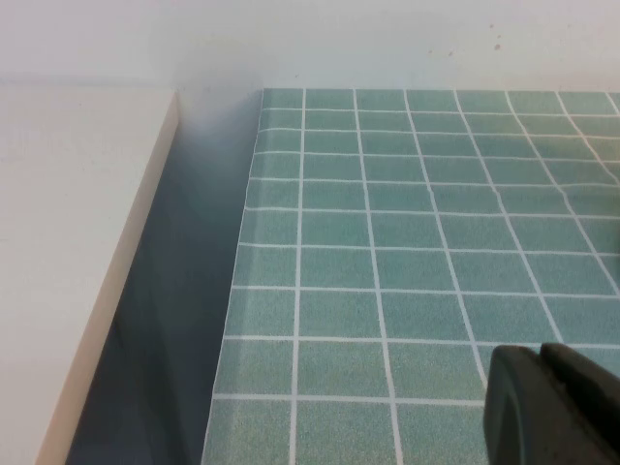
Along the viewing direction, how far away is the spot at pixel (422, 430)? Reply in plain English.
In camera coordinates, the spot at pixel (422, 430) has a depth of 10.9 inches.
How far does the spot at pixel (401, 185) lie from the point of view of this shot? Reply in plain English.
Seen from the camera, the spot at pixel (401, 185) lies at a depth of 17.3 inches.
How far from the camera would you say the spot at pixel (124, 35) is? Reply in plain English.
In camera coordinates, the spot at pixel (124, 35) has a depth of 21.1 inches.
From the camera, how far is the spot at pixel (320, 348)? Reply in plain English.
The z-distance from the camera to the spot at pixel (320, 348) is 12.4 inches.
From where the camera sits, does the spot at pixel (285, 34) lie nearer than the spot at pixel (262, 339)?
Nope
